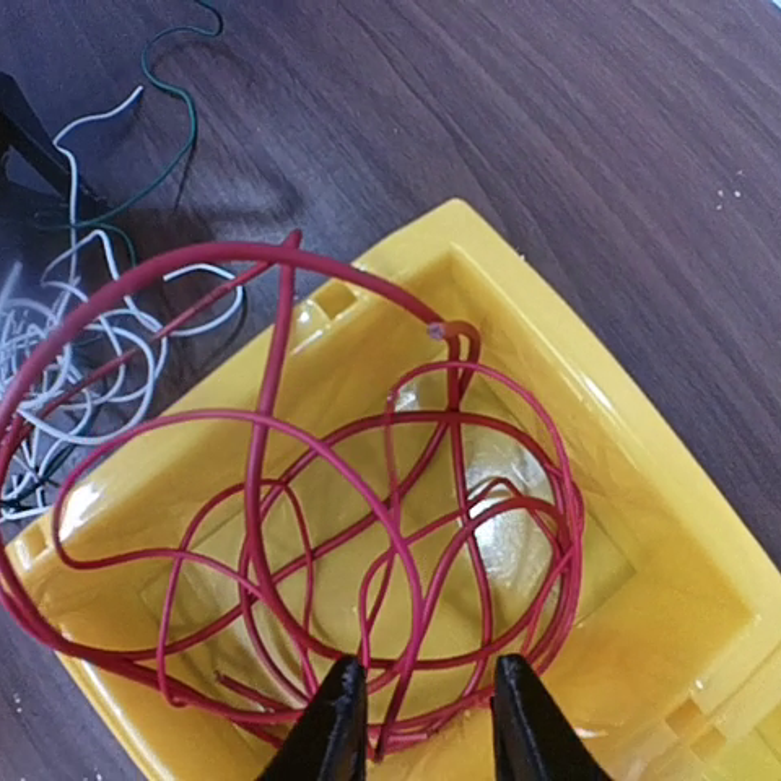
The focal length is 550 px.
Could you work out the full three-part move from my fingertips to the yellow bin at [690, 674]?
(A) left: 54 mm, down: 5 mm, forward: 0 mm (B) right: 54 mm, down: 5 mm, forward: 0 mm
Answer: B
